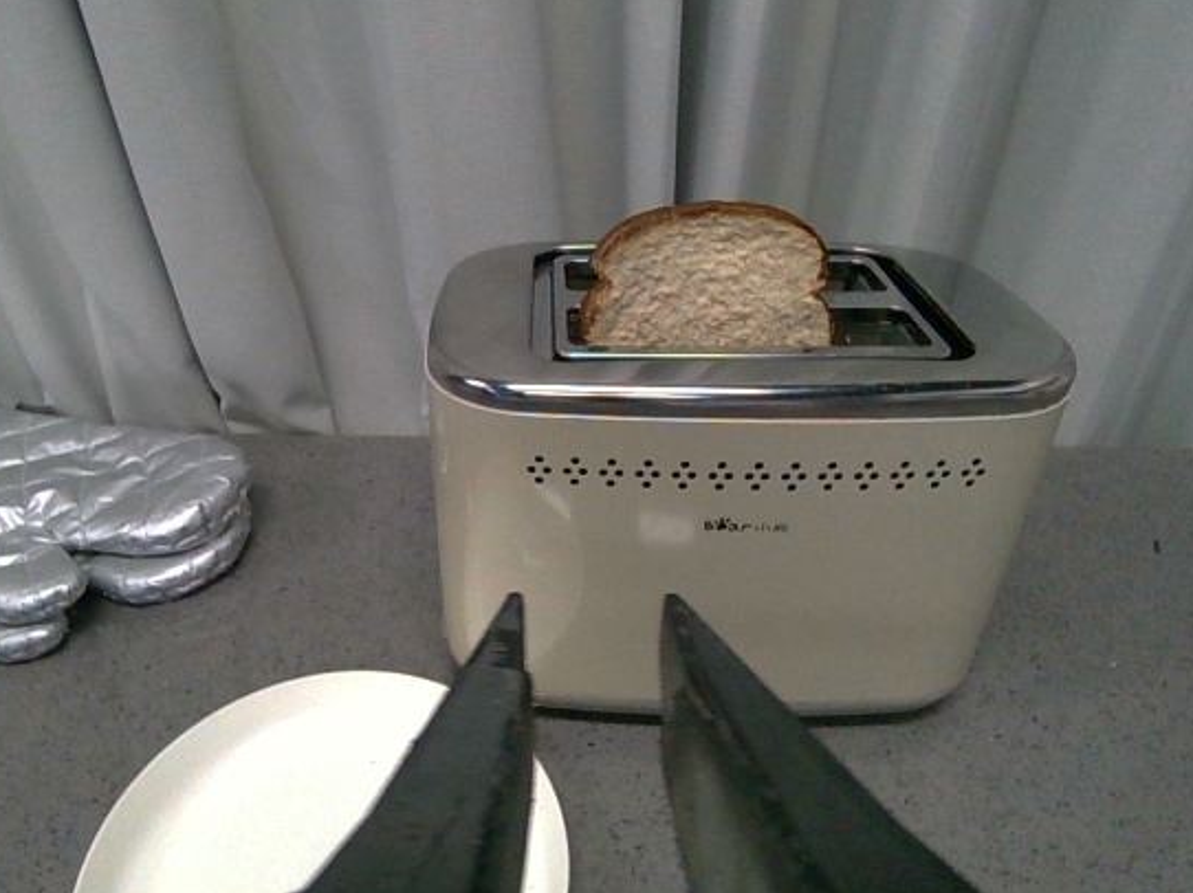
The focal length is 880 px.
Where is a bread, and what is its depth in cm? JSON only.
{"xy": [709, 280], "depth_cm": 34.1}
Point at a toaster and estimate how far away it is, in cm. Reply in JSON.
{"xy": [745, 498], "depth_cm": 32.6}
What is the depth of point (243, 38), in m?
0.514
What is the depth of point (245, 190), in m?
0.533
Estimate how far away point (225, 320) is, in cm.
56.7
